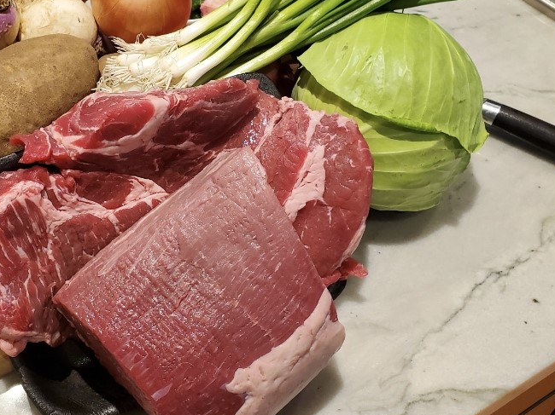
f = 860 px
(1) Estimate depth: the russet potato at (x=2, y=106).
1: 102.8 cm 2: 50.1 cm
Solution: 2
(2) Looking at this photo, what's the depth of the point at (x=53, y=277)?
1: 27.1 cm 2: 45.9 cm
Solution: 2
(3) What's the distance between the cast iron skillet at (x=73, y=362) and the russet potato at (x=2, y=106)?
1: 9.1 cm 2: 15.3 cm
Solution: 2
(4) Would the cast iron skillet at (x=73, y=362) be more than 20 cm from the camera in this shot?
1: No 2: Yes
Solution: 2
(5) How far away does the red raw meat at (x=220, y=123) sit from the point where this was shot?
1: 10.6 cm 2: 50.3 cm 3: 23.1 cm
Solution: 2
(6) Nearer to camera: the point at (x=250, y=248), or the point at (x=508, y=288)?
1: the point at (x=508, y=288) 2: the point at (x=250, y=248)
Solution: 2
(7) What is the distance between the camera and the point at (x=80, y=135)?
1: 98.2 cm 2: 47.6 cm 3: 202.7 cm 4: 418.4 cm
Solution: 2
